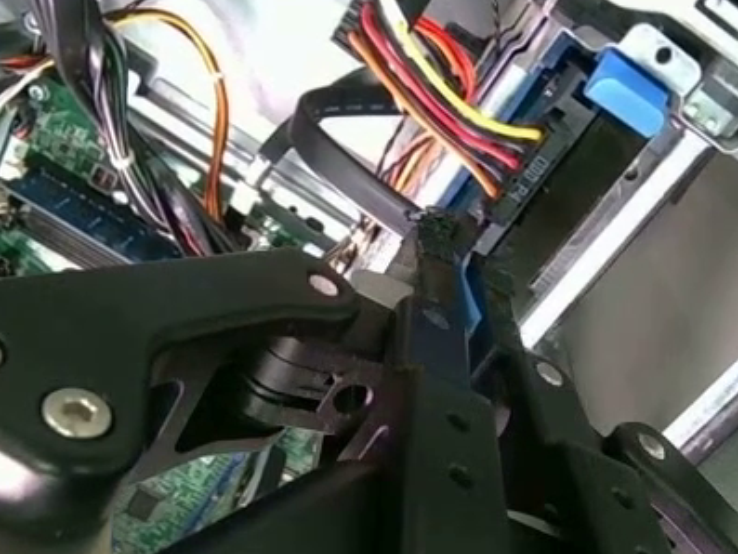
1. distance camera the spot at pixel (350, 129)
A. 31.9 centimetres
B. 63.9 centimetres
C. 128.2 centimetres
A
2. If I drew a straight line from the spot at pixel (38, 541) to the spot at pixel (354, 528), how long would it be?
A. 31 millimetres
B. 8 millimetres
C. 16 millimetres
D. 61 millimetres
A
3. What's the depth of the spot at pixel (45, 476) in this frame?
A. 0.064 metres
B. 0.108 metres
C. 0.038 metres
A
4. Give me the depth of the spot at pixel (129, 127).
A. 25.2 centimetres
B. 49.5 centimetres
A
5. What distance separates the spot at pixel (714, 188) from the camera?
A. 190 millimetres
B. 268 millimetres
B
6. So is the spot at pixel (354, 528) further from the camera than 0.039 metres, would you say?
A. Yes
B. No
A
